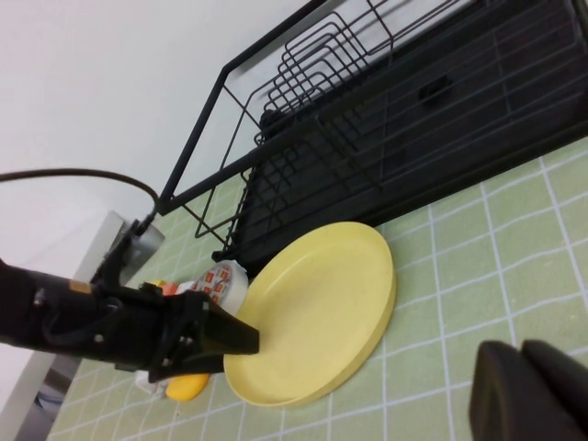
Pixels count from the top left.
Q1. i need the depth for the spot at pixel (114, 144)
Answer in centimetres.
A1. 88.3 centimetres

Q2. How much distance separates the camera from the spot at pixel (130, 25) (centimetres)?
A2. 73.2 centimetres

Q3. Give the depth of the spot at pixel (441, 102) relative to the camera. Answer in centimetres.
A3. 50.9 centimetres

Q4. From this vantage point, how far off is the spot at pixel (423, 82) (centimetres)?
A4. 55.4 centimetres

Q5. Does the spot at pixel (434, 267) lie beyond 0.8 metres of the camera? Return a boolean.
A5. False

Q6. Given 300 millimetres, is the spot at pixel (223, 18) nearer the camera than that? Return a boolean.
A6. False

